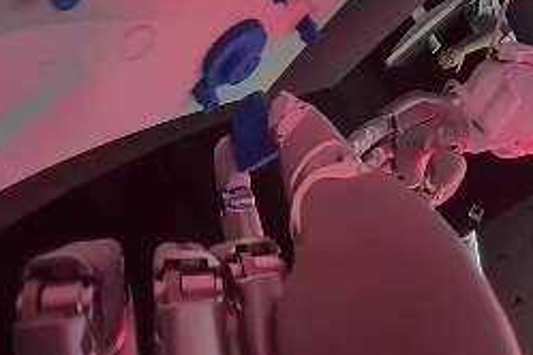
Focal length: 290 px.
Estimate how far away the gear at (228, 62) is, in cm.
22.3
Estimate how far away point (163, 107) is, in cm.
22.3
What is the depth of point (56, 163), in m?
0.154
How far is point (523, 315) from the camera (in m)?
1.602
